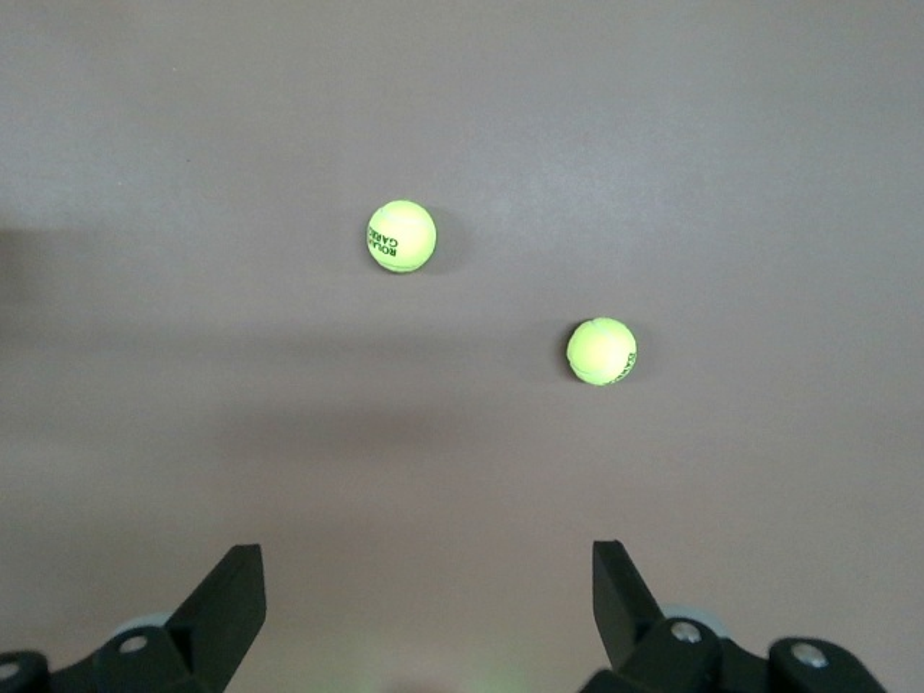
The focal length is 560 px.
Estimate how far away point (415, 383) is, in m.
0.609
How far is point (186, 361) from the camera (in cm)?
60.9
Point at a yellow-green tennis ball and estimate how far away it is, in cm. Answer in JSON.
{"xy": [402, 230], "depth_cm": 52.3}
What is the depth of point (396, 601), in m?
0.651
